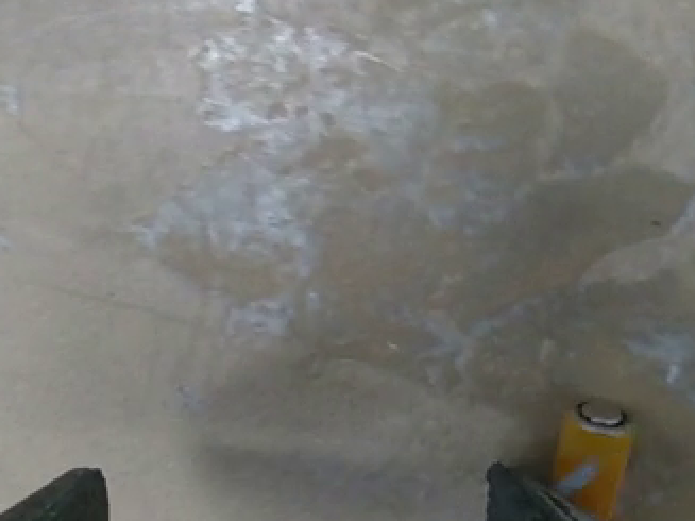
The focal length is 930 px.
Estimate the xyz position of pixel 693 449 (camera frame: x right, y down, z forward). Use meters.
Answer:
(0.052, 0.029, 0.140)

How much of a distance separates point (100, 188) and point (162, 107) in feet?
0.061

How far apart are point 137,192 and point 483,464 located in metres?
0.072

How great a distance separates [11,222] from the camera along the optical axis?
161 millimetres

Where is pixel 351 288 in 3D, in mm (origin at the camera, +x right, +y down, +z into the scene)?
(1, 5, 147)

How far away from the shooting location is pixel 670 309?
0.441 feet

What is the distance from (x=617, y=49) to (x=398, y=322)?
2.01 inches

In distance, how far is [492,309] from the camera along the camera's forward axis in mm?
142

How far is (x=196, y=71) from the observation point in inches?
5.62

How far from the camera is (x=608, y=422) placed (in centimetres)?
14.1

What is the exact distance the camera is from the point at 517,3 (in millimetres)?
127

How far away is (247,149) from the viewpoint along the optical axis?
144 mm

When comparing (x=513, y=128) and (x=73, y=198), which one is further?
(x=73, y=198)

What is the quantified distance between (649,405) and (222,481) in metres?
0.076

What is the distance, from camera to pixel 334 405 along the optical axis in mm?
154

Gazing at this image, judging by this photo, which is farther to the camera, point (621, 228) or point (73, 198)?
point (73, 198)

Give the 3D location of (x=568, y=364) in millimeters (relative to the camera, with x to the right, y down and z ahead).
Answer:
(34, 16, 141)

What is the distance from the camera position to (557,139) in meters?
0.132

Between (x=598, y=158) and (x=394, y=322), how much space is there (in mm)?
40

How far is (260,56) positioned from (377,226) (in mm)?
31
